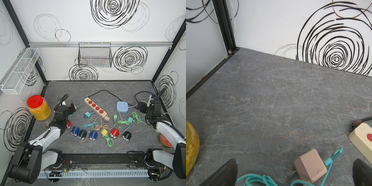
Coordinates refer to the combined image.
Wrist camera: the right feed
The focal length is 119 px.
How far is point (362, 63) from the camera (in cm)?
47.7
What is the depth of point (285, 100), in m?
0.327
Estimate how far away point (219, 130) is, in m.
0.249
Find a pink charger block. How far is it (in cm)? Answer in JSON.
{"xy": [311, 166], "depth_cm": 20.0}
